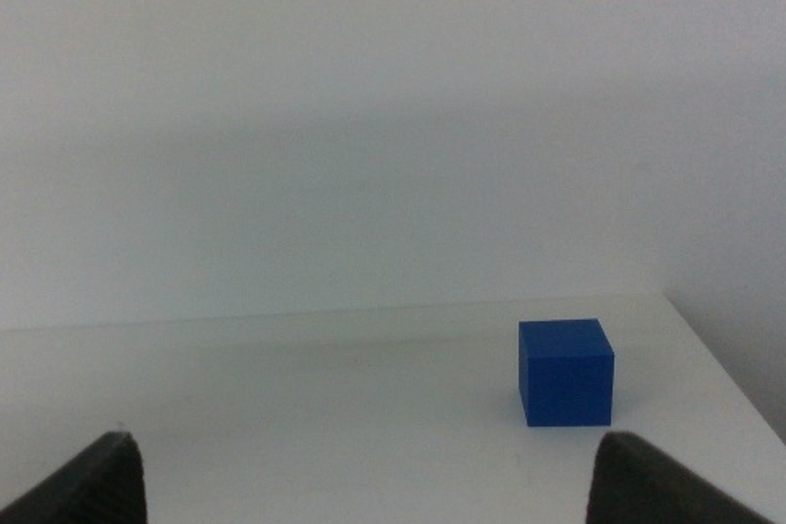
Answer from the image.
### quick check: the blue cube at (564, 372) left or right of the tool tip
right

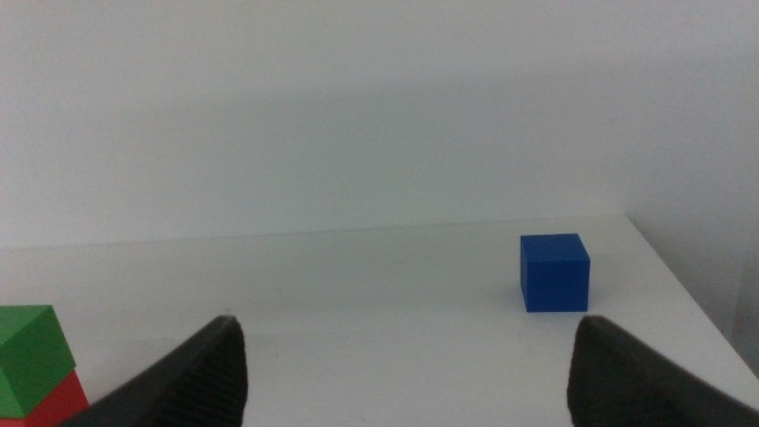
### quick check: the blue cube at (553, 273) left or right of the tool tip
right

